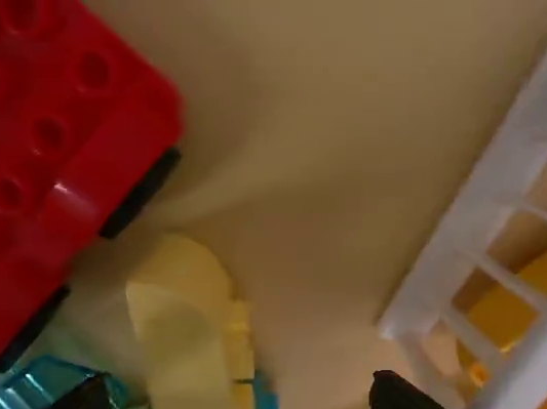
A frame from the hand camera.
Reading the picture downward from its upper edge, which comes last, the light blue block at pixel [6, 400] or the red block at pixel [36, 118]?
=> The light blue block
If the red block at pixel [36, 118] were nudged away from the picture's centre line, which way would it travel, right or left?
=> Left
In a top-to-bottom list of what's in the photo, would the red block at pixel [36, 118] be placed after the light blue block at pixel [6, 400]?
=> No
